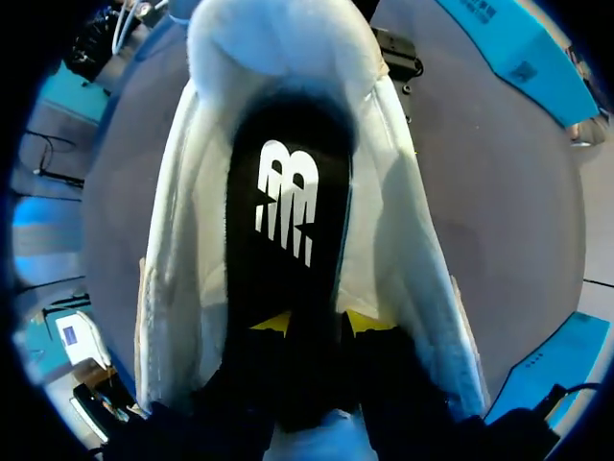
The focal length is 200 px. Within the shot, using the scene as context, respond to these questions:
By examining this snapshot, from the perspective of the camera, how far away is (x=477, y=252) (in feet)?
0.437

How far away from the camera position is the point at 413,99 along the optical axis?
132mm

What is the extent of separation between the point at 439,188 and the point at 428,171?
1.6 cm

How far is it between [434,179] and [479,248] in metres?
0.072

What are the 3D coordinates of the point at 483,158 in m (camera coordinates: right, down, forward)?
(0.149, -0.071, 0.131)

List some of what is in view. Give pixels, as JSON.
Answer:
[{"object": "shoe", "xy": [408, 258]}, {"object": "black insole", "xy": [287, 202]}]

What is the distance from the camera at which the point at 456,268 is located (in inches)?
5.27

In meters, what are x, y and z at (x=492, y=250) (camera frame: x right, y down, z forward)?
(0.154, 0.012, 0.133)

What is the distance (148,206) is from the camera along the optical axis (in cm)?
13.8

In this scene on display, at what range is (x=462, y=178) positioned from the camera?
13.2 cm

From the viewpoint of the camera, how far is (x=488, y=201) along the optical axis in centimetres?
13.2

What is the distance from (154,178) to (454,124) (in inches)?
11.02

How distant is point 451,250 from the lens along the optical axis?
0.134 m

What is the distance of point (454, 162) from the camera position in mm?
132

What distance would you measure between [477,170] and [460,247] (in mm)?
71
